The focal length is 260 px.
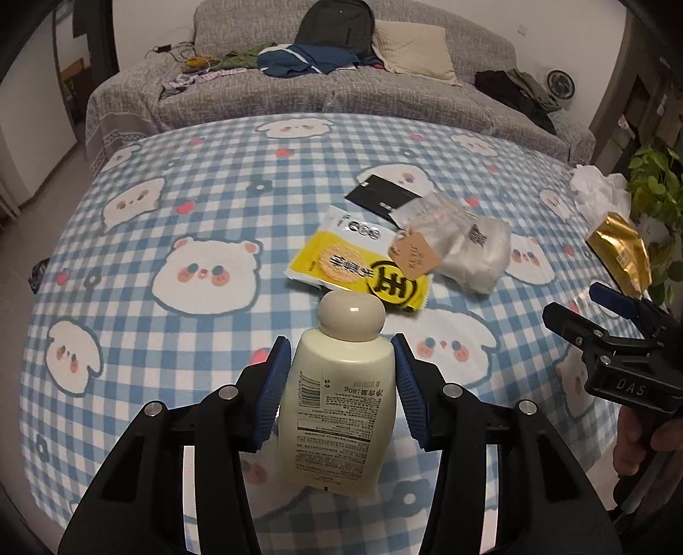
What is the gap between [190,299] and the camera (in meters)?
0.189

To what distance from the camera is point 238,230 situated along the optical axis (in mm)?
232

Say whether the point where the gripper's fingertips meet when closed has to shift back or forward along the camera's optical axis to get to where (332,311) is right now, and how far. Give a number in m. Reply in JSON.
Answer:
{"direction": "back", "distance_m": 0.027}

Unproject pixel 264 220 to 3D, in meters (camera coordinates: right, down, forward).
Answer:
(-0.072, -0.057, 0.241)

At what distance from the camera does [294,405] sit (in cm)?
9.7

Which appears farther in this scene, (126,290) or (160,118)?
(160,118)

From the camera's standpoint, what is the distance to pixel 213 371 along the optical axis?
0.162 m

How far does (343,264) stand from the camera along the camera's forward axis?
0.673 ft

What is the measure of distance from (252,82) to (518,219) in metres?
0.866

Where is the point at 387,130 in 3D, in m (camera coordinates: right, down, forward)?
(0.081, -0.248, 0.379)

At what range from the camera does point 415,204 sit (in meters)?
0.229

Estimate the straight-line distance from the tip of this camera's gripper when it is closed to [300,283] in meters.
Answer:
0.089

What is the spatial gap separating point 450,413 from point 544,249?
326 mm

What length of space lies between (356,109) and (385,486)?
0.926 meters

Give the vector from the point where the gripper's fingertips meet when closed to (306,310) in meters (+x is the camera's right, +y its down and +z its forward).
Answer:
(-0.024, -0.012, 0.065)

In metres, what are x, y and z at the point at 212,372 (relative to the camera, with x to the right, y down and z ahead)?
(-0.089, 0.065, 0.161)

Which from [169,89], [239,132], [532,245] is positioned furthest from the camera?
[169,89]

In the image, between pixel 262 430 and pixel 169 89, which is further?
pixel 169 89

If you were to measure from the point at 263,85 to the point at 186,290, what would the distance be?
790 millimetres

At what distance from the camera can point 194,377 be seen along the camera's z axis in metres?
0.157

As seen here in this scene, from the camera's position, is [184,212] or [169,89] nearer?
[184,212]

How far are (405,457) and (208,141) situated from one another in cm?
44.8

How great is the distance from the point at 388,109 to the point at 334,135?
1.884ft

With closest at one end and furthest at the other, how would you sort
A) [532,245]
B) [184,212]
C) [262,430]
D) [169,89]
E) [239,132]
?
[262,430]
[184,212]
[532,245]
[239,132]
[169,89]

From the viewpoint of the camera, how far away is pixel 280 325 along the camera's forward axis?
187 mm

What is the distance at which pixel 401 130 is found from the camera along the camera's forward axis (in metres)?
0.386

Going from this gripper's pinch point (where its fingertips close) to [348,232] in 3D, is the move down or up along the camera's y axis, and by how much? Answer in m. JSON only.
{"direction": "up", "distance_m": 0.076}
